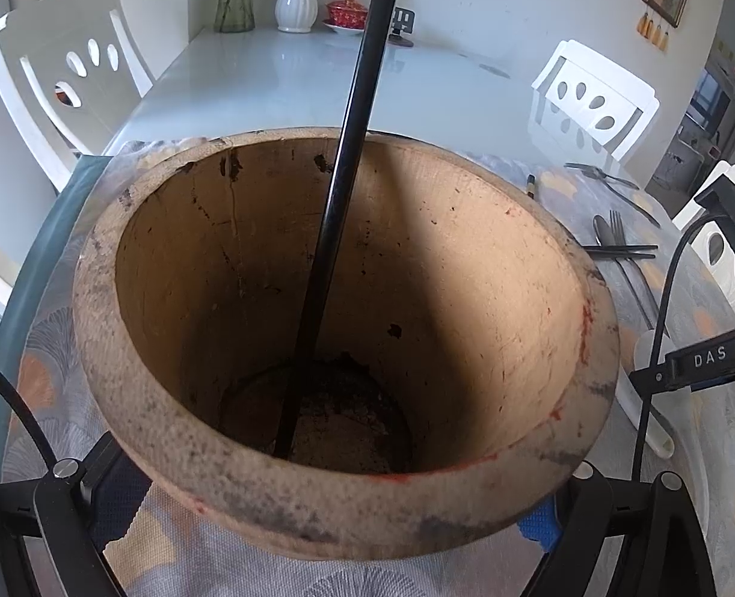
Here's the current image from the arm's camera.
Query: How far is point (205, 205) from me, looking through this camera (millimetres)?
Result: around 88 millimetres
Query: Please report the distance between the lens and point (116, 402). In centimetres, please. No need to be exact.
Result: around 4 centimetres
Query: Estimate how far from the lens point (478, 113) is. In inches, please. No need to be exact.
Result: around 19 inches
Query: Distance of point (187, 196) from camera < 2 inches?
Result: no
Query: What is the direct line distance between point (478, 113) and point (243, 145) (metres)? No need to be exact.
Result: around 0.49 metres
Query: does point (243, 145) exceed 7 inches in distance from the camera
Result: no
